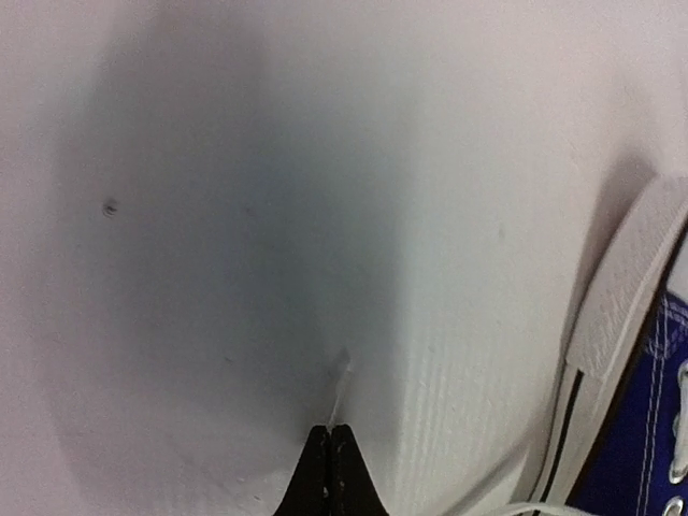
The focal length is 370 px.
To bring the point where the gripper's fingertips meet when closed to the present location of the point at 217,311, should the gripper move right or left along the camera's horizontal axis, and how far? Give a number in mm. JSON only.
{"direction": "left", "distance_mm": 29}

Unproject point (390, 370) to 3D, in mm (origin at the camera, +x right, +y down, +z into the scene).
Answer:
(16, 33, 98)

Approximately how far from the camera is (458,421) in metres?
0.105

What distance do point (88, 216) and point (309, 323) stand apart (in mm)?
63

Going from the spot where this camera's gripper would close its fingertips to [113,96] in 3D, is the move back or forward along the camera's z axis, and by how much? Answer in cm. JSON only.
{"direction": "back", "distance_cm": 1.8}

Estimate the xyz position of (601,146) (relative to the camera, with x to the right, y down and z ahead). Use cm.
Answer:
(10.5, -4.1, 11.4)

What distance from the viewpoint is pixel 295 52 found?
0.086m

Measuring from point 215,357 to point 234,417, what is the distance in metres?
0.018

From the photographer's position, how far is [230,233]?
85 mm

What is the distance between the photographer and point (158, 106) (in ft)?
0.259

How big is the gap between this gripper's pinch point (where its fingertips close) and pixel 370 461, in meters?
0.017

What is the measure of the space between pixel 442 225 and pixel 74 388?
4.41 inches

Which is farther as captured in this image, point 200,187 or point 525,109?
point 525,109

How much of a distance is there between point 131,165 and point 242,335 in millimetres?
51

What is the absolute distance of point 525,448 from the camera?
115mm

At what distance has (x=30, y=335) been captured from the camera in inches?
2.91

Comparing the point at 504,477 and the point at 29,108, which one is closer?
the point at 29,108

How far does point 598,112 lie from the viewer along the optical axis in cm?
11.3

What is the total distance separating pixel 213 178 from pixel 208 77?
0.026 metres

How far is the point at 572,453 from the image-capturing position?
10.1 cm

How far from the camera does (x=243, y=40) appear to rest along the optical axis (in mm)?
82

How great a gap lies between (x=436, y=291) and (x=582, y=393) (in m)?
0.068

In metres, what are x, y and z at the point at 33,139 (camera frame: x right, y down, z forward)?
(-0.079, -0.030, 0.071)

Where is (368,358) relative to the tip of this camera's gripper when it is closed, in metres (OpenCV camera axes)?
(0.009, -0.023, 0.002)

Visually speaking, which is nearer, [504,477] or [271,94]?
[271,94]
